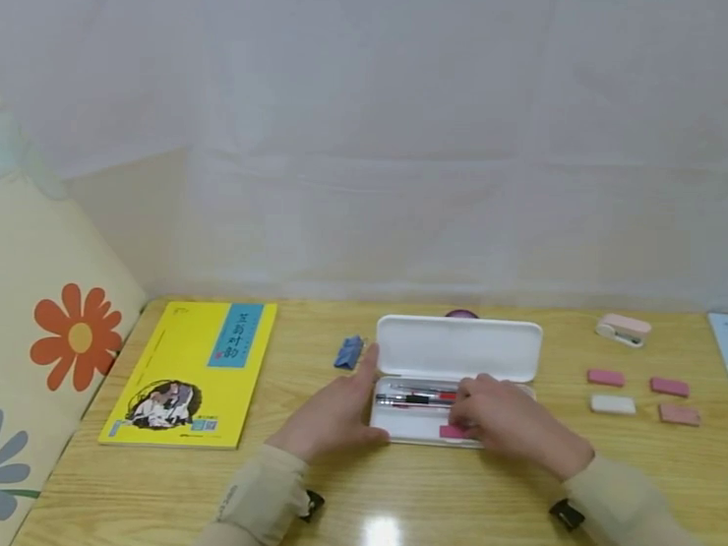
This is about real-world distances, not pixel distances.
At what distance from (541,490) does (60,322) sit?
1.932 feet

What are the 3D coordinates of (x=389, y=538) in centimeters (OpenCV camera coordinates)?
(2.7, 30.5, 47.9)

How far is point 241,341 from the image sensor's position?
66.8 cm

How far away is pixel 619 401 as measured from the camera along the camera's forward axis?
575 millimetres

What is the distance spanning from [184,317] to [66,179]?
0.819 feet

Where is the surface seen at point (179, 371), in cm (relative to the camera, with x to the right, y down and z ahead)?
(-24.0, 14.3, 63.5)

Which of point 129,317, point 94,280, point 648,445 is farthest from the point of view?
point 129,317

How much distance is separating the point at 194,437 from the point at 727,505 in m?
0.604

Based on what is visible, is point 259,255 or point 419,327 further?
point 259,255

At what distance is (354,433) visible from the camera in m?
0.490

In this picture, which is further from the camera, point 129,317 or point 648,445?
point 129,317

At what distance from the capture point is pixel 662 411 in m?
0.565

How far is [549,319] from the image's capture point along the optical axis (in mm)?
685

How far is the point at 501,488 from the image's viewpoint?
508mm

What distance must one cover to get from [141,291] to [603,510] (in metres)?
0.655

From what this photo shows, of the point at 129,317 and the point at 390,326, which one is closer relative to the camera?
the point at 390,326

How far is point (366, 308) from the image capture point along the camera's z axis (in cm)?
71.4

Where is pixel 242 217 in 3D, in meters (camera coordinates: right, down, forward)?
(-0.156, -0.078, 0.640)

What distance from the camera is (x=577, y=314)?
2.247 feet

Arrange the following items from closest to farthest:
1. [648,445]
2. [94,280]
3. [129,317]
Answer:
1. [648,445]
2. [94,280]
3. [129,317]

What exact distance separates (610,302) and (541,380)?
172 millimetres

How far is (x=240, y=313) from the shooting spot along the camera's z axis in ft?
2.321

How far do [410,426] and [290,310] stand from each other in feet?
0.858
